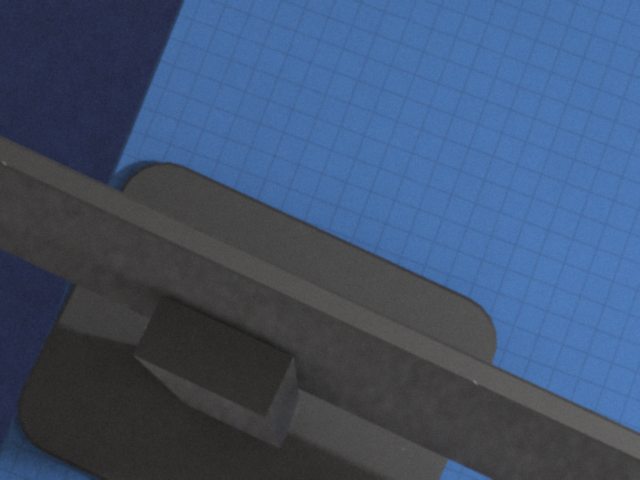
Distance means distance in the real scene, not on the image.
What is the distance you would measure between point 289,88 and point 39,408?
0.220 m

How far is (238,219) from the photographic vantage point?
94.4 centimetres

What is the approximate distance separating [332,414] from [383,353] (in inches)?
15.93

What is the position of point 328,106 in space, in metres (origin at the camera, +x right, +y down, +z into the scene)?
(0.005, -0.073, 0.964)

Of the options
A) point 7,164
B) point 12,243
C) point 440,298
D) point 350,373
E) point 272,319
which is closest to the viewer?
point 7,164

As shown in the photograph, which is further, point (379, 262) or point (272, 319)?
point (379, 262)

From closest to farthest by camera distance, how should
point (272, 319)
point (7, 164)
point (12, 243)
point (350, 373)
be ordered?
point (7, 164)
point (272, 319)
point (350, 373)
point (12, 243)

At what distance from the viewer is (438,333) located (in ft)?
3.065

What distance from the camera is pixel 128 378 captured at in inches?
36.62

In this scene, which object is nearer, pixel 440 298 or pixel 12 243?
pixel 12 243

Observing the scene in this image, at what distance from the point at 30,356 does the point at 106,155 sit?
0.724 ft

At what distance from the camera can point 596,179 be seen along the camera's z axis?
3.143 ft

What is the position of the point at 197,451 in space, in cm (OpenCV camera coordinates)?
(-6.4, 11.1, 92.4)

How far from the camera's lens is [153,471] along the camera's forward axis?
922 millimetres

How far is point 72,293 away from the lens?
3.076ft

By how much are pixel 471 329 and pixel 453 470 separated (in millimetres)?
75

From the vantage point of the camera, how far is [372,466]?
92.3cm

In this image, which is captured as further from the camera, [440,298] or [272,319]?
[440,298]

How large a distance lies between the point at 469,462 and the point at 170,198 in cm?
24.7

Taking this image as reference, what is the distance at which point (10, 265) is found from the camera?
5.901 feet

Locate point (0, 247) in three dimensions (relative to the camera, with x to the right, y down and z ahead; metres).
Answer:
(-0.152, 0.004, 0.838)

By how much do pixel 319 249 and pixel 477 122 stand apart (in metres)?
0.113

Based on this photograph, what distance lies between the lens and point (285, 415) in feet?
2.663
